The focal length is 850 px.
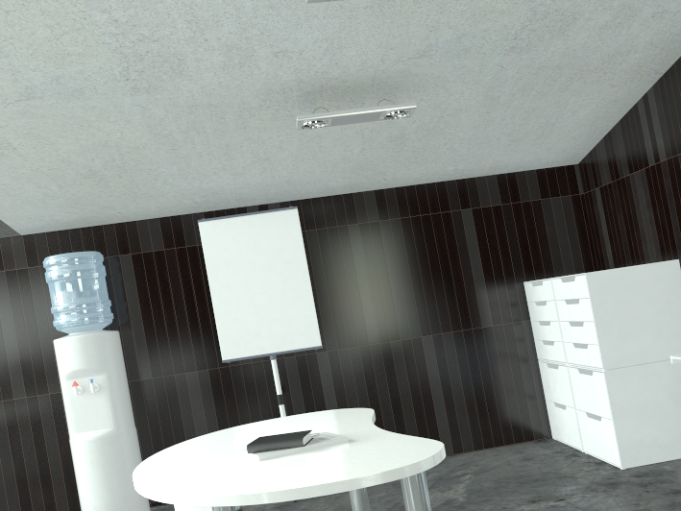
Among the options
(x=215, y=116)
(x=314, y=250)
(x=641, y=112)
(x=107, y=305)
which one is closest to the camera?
(x=215, y=116)

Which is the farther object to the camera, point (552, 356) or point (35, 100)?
point (552, 356)

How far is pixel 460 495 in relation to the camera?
4.88 meters

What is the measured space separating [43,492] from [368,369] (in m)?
2.37

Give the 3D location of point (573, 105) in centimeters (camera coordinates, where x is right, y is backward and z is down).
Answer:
(141, -510, -91)

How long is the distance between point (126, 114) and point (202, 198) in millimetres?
1521

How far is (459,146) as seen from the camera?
5.54 m

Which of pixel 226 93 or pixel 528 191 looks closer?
pixel 226 93

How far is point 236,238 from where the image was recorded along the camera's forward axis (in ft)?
18.8

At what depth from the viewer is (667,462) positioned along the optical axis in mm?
4852

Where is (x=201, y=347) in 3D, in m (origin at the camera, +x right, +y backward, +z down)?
(-0.97, -6.03, 0.64)

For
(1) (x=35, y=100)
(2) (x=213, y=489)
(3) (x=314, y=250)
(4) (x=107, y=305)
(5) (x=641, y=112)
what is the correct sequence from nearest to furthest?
(2) (x=213, y=489)
(1) (x=35, y=100)
(5) (x=641, y=112)
(4) (x=107, y=305)
(3) (x=314, y=250)

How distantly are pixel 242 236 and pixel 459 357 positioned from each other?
1.80 meters

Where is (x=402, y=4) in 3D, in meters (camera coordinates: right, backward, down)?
(0.27, -3.64, -1.07)

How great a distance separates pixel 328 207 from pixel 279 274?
74cm

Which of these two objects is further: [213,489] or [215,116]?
[215,116]

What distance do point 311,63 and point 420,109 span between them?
0.95 meters

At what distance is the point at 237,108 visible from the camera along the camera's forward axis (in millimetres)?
4433

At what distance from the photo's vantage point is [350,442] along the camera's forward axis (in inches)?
107

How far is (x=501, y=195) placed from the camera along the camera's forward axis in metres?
6.27

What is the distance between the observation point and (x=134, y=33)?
140 inches

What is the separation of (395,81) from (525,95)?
35.3 inches

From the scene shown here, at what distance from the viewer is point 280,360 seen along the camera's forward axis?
19.9ft
